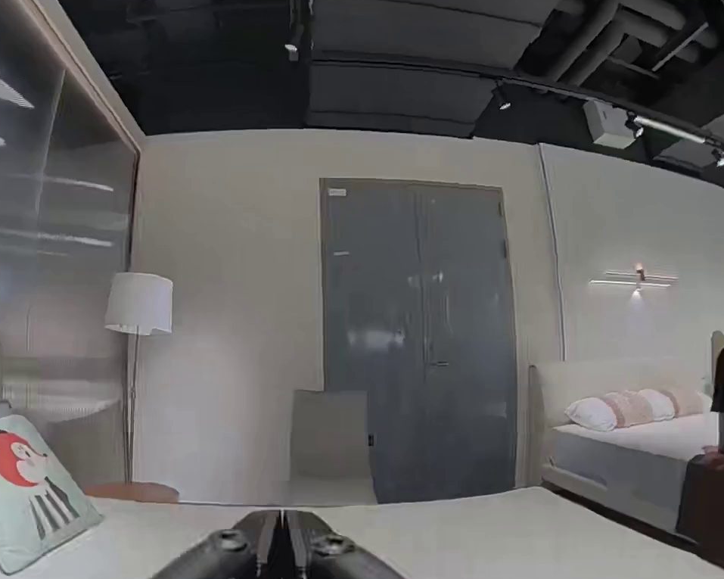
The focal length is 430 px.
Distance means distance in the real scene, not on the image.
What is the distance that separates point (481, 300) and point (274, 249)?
1535 mm

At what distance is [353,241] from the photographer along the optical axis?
304.8 centimetres

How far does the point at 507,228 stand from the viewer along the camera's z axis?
10.726 feet

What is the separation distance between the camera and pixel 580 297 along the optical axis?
3.255 metres

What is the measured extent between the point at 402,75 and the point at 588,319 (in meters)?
2.306

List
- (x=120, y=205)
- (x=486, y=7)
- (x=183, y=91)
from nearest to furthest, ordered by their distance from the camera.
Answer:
(x=486, y=7) → (x=120, y=205) → (x=183, y=91)

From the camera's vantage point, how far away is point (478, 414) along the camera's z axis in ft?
9.754

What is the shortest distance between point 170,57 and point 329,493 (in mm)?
3567

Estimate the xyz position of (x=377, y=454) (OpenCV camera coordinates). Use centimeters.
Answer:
(13.0, 111.7, 279.6)

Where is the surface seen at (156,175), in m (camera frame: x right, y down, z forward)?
(-1.506, -0.897, 2.924)

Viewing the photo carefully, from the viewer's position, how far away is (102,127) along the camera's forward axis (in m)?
2.287

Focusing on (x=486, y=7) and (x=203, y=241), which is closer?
(x=486, y=7)

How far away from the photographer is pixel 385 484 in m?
2.763

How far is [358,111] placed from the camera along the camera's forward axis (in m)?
3.032

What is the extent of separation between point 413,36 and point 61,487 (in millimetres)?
2664

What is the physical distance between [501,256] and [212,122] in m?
2.433

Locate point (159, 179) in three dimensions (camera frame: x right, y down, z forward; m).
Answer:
(-1.483, -0.857, 2.920)

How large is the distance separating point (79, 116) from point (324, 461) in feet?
7.553

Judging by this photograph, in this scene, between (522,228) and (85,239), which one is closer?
(85,239)

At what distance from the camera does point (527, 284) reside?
126.49 inches

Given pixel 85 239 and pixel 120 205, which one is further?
pixel 120 205

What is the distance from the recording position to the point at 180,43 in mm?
3137

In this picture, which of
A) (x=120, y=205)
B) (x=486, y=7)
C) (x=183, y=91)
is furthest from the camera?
(x=183, y=91)
